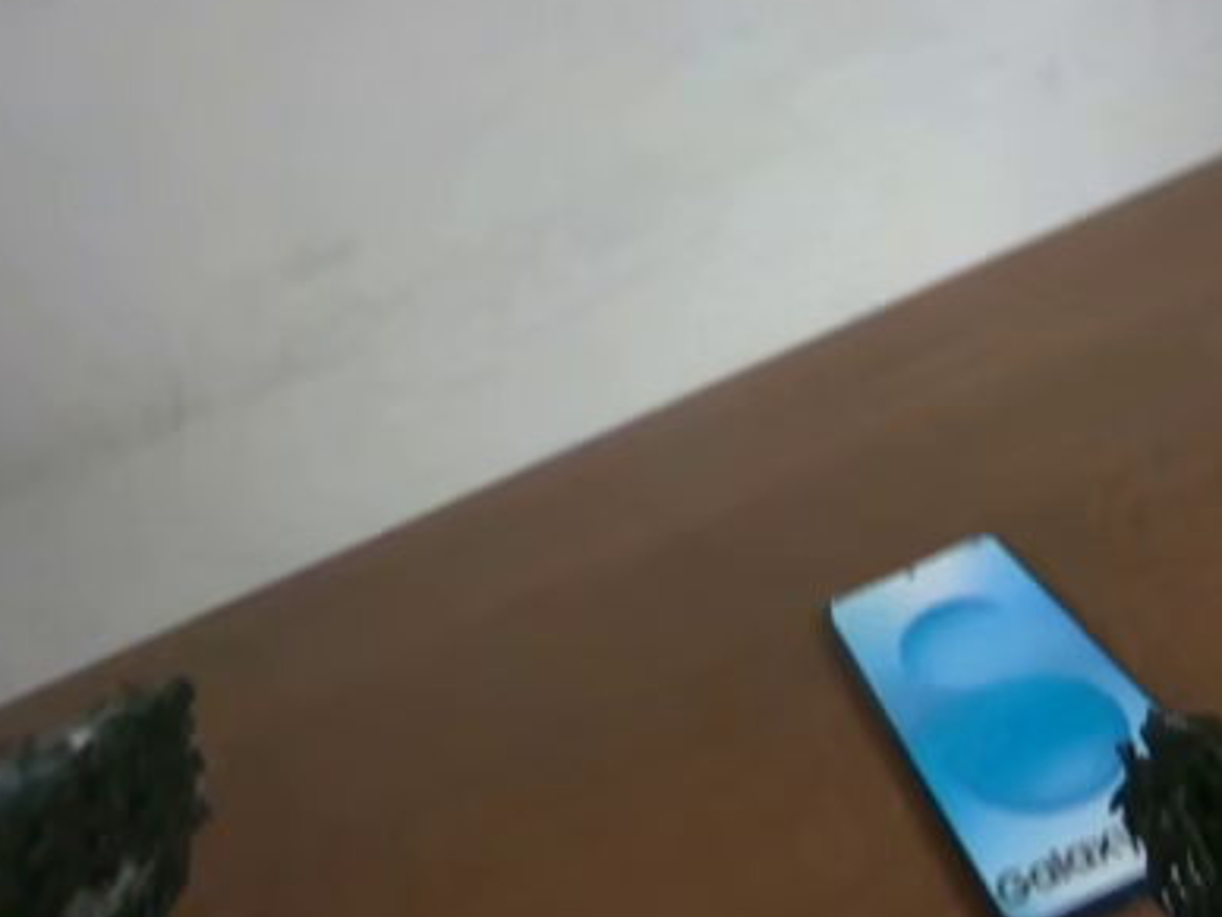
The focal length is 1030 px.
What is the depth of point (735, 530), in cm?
49.9
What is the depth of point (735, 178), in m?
0.618
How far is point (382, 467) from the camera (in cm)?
63.0
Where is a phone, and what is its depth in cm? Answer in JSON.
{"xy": [1015, 707], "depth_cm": 33.0}
